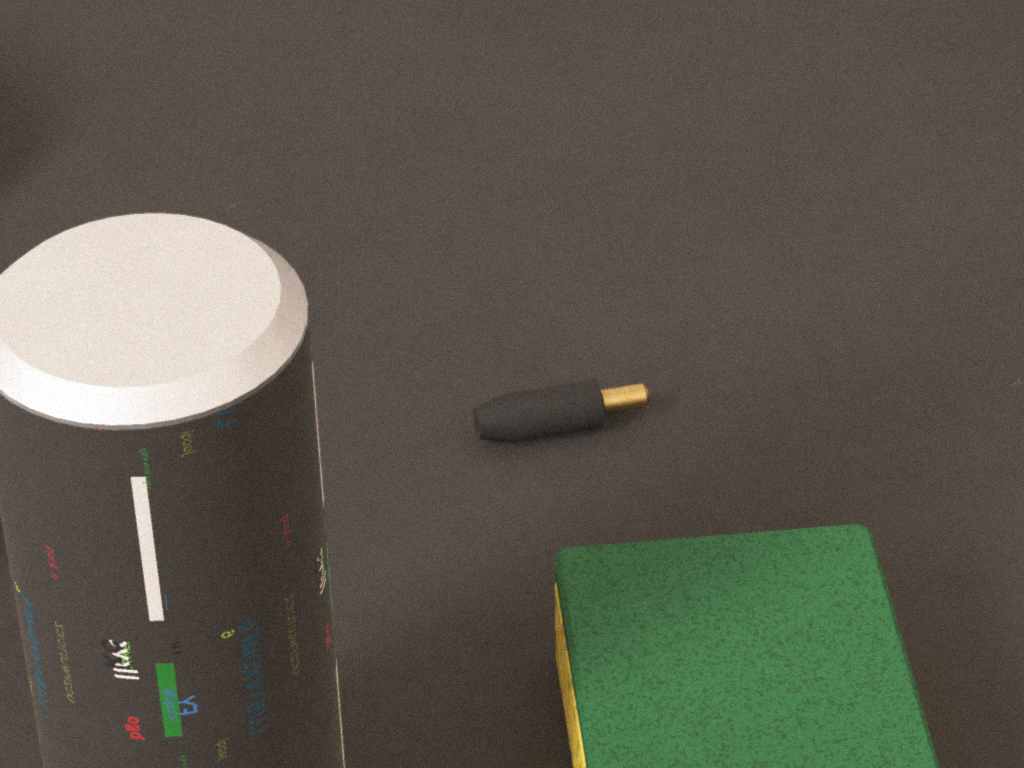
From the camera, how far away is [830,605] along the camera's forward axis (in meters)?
0.563

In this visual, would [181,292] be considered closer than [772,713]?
Yes

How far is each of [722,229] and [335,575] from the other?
147mm

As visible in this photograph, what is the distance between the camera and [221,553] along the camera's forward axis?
0.471 meters

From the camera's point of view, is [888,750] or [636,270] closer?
[888,750]

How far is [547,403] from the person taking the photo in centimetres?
64.1

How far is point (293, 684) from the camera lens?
0.499 metres

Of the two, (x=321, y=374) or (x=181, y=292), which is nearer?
(x=181, y=292)

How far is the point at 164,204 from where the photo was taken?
0.718m

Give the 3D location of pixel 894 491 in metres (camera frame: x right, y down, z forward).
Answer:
(0.081, 0.023, 0.632)

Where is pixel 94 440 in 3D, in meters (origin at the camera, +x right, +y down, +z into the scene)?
(-0.063, 0.009, 0.453)

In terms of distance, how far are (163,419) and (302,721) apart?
7.8 cm

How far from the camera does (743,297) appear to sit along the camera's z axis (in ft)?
2.248

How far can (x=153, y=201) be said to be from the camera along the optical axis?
0.719 m

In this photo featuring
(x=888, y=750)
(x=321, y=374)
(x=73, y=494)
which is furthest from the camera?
(x=321, y=374)

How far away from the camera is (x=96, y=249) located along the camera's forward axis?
47.8cm

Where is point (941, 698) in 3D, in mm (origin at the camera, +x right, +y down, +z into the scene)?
(84, 62, 584)

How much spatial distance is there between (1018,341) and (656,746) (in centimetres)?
17.8

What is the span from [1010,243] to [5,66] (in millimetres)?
261

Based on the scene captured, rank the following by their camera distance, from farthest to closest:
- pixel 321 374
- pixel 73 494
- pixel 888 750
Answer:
pixel 321 374 > pixel 888 750 > pixel 73 494

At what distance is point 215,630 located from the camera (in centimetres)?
48.0

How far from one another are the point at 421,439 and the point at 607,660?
0.361 ft
